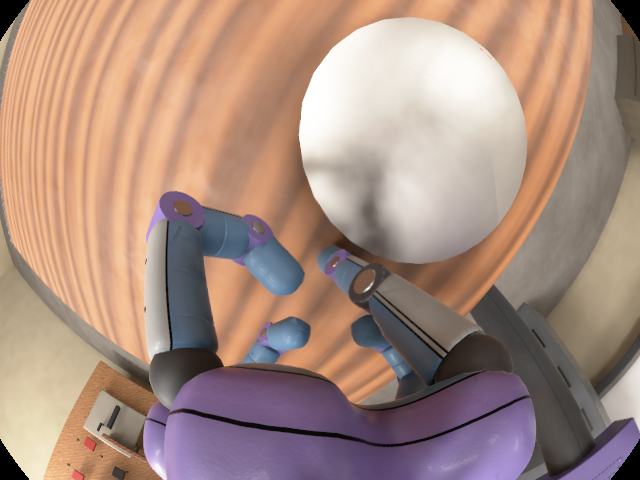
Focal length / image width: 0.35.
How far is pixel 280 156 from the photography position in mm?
144

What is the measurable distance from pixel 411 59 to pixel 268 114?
0.308 feet

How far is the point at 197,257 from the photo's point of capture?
0.070m

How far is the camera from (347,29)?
4.03 inches

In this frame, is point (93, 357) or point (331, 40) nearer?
point (331, 40)

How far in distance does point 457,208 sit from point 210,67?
18.9 cm

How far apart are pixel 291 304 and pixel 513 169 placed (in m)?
0.212

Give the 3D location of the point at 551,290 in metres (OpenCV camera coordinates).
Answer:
(2.128, 0.464, 1.269)

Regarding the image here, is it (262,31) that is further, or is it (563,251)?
(563,251)

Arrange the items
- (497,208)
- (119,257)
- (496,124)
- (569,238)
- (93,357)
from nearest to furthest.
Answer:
(496,124) < (497,208) < (119,257) < (569,238) < (93,357)

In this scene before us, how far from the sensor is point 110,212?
159 millimetres

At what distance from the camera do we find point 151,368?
0.135ft

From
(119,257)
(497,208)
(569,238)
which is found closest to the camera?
(497,208)

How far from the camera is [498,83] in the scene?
8.5 centimetres

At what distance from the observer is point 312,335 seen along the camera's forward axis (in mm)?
223

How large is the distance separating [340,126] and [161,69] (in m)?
0.150

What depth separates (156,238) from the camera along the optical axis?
0.206 feet

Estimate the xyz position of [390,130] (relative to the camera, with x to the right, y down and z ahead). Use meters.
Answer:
(0.036, -0.056, 0.103)

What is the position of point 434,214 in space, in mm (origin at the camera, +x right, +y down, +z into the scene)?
(69, -15, 124)

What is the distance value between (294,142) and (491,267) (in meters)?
0.218

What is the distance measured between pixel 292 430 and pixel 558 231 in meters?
2.015

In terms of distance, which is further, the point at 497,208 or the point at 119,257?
the point at 119,257

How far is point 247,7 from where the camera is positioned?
9.1 centimetres
